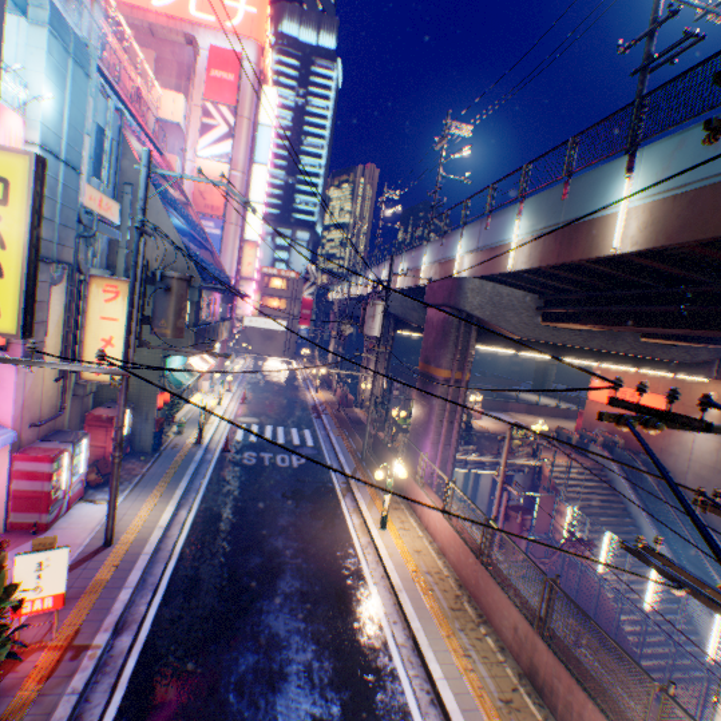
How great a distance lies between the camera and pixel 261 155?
39121 millimetres

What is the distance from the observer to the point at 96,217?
41.7ft

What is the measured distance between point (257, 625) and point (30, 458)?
7260 millimetres

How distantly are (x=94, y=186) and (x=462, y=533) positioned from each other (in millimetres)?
15365

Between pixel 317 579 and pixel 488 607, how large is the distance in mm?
4356

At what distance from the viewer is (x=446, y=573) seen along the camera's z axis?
12103 mm

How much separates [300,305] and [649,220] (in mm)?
57343

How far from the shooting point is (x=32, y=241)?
6012mm

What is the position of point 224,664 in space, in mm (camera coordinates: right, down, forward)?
(-2619, 5852, 8288)

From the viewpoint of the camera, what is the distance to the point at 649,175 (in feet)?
32.9

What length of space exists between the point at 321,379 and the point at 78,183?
3533cm

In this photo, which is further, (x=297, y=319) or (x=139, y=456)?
(x=297, y=319)

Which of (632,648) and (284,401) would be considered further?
(284,401)

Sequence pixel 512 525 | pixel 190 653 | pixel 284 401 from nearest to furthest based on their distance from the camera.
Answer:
pixel 190 653
pixel 512 525
pixel 284 401

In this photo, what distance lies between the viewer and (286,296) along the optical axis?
64.0m

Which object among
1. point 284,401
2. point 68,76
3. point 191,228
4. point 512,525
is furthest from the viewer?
point 284,401

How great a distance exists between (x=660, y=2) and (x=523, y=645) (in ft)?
53.4

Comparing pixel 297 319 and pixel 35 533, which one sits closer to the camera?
pixel 35 533

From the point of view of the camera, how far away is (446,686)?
26.9 ft

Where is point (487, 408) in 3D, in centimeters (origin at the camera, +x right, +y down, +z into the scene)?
(1217, 462, 4070)

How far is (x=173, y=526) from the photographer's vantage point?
42.4ft

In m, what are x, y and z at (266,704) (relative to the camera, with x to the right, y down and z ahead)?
(-1.64, 6.06, 7.57)

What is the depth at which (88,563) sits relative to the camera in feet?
34.0
